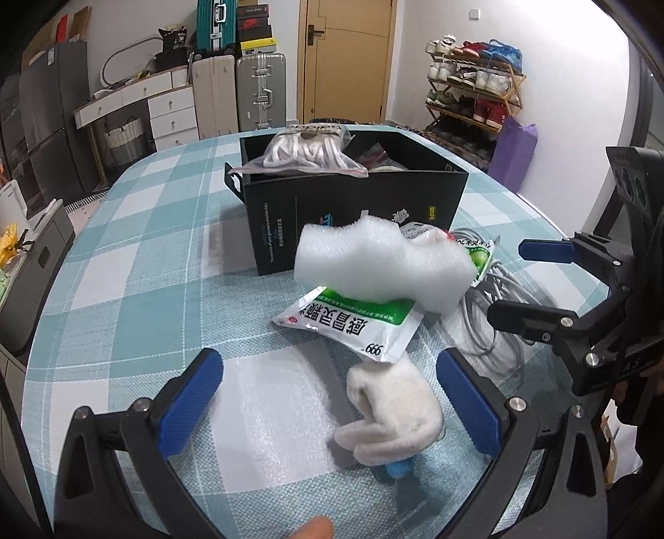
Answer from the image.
The surface at [363, 492] is how far from the camera? Answer: Approximately 8.9 cm
Estimate the camera's range to the checked tablecloth at [137, 265]. Answer: Approximately 18.5 cm
Is the surface at [516, 336] farther from the camera than the white plush toy? Answer: Yes
